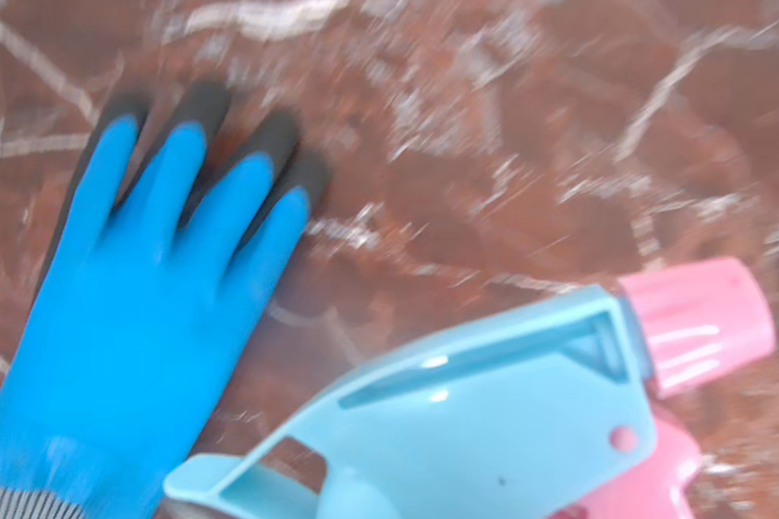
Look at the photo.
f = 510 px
which one is more distant the blue glove or the pink nozzle at (702, 311) I'd go with the blue glove.
Hey, how wide's the pink nozzle at (702, 311)? Answer in inches. I'd say 0.6 inches.
